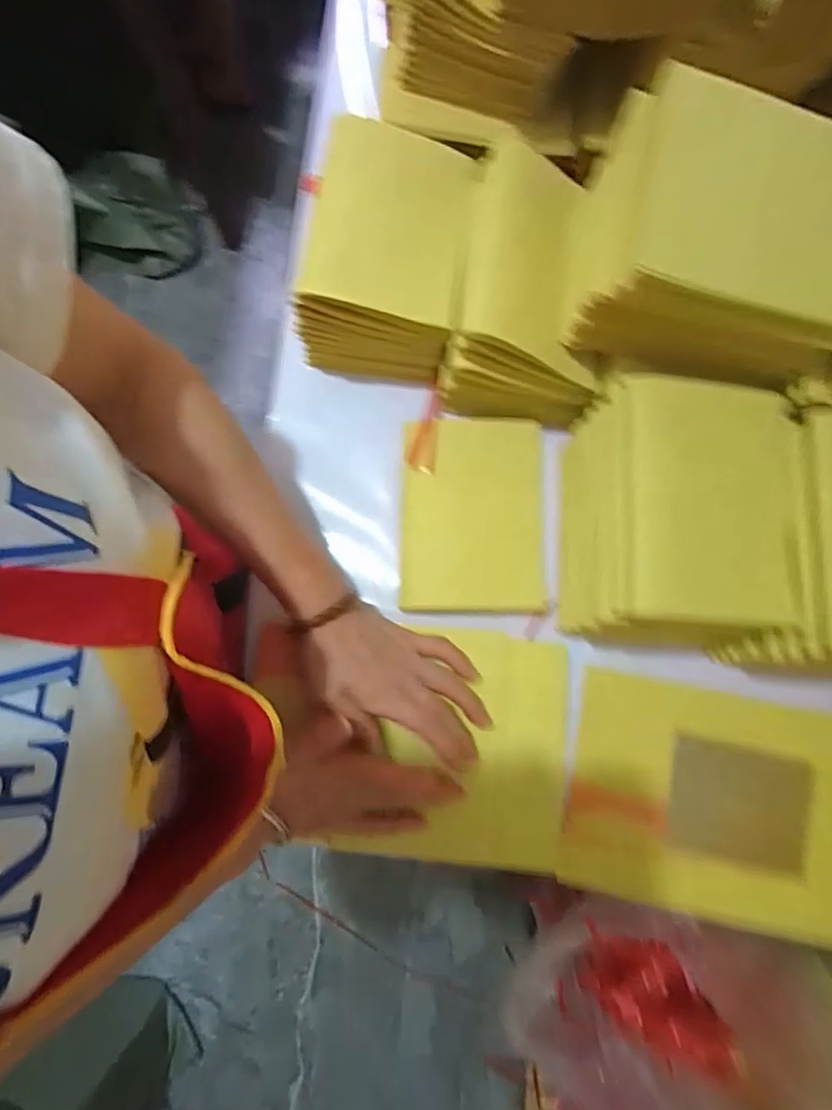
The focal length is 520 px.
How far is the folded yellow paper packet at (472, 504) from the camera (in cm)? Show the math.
Edge pixels: (470, 419), (470, 613)
Actual size ≈ 15.7 cm
Size in pixels = 613 - 419 = 194 px
Depth = focal length * actual size / size in pixels = 520 * 15.7 / 194 = 42.1 cm
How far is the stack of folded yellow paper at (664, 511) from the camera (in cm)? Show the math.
Edge pixels: (678, 378), (678, 645)
Actual size ≈ 19.6 cm
Size in pixels = 645 - 378 = 267 px
Depth = focal length * actual size / size in pixels = 520 * 19.6 / 267 = 38.2 cm
